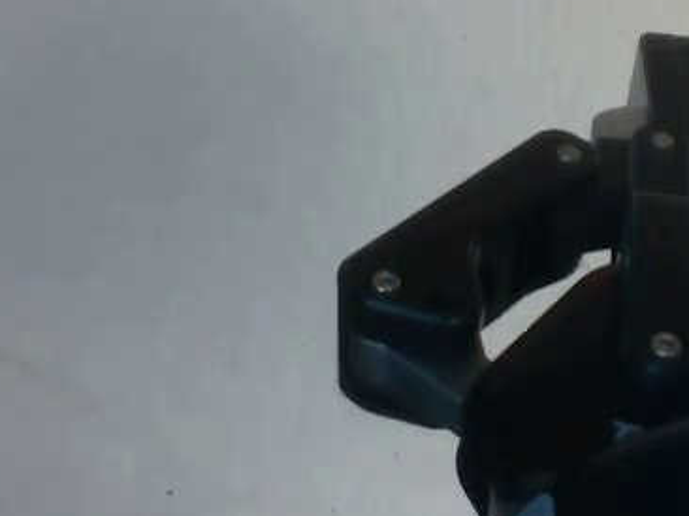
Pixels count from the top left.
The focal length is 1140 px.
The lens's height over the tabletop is 0.409 m.
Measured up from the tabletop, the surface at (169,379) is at 0.000 m.
